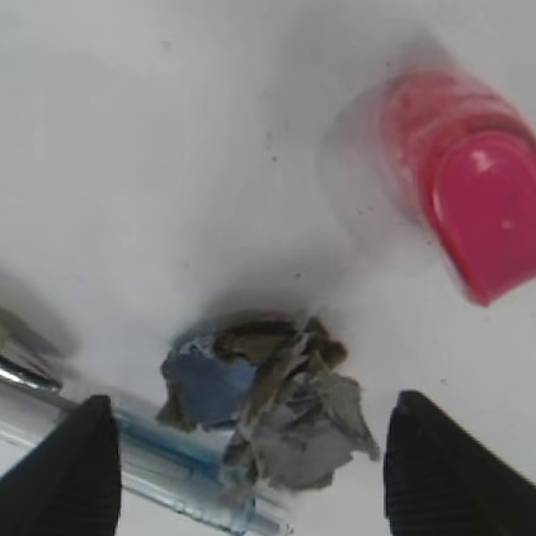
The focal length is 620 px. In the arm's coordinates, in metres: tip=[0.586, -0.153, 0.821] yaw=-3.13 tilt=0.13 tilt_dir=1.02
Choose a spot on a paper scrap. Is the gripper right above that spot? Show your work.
Paper scrap: at (264, 399)
Where the gripper would land: (249, 411)
Error right in the image ≈ 0.003 m
Error up in the image ≈ 0.004 m
Image right, in the arm's axes = (cos(yaw), sin(yaw)) = (cos(-3.13), sin(-3.13)) = (-1.000, -0.012)
Image up, in the arm's axes = (-sin(yaw), cos(yaw)) = (0.012, -1.000)
Move = error right · image right + error up · image up = 0.003 · (-1.000, -0.012) + 0.004 · (0.012, -1.000) = (-0.003, -0.004) m
New position = tip + move = (0.586, -0.153) + (-0.003, -0.004) = (0.583, -0.157) m
Length of the move = √((-0.003)² + (-0.004)²) = 0.005 m
Lined up (within 0.02 m)? 0.005 < 0.02, so yes
